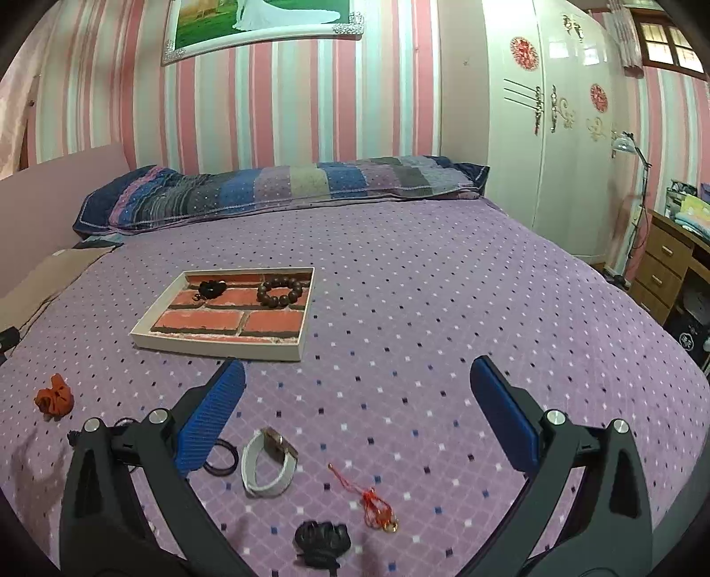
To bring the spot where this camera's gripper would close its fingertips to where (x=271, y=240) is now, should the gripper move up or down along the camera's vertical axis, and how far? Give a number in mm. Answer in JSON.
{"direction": "up", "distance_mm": 165}

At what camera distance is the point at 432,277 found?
594 millimetres

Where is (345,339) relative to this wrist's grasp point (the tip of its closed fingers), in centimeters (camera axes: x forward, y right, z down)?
(30.1, -1.5, 5.3)

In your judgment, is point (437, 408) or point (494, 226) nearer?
point (437, 408)

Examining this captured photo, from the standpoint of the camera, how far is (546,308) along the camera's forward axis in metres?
0.47

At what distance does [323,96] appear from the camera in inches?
56.17

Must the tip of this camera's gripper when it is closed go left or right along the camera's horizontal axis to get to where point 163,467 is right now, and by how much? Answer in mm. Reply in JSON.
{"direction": "left", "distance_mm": 48}

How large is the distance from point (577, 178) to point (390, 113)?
132.4 centimetres

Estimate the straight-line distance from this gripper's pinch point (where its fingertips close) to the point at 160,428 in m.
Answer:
0.09

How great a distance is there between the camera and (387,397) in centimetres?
32.9

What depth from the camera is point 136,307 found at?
49.4 centimetres

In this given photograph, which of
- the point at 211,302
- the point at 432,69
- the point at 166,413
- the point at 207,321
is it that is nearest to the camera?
the point at 166,413

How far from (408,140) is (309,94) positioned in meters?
0.72

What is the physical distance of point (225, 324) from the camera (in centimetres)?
45.8

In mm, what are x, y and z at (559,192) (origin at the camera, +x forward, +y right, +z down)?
(1292, 1282, -560)

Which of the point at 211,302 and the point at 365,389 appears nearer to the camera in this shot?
the point at 365,389

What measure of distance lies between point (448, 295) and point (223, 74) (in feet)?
6.01

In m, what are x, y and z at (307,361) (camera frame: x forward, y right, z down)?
(0.387, -0.068, 0.115)

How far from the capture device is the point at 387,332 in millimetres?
442

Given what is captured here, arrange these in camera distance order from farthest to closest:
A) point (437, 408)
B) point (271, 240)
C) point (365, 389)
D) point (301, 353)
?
1. point (271, 240)
2. point (301, 353)
3. point (365, 389)
4. point (437, 408)

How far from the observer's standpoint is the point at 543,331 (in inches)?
16.12

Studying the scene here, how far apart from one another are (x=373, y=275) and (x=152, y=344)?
1.551 ft

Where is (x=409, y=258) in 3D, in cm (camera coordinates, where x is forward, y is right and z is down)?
(67.6, 13.8, -5.9)

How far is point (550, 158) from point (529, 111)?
0.32 meters

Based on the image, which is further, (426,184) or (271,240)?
(426,184)

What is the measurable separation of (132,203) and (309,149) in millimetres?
1118

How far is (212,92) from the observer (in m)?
1.27
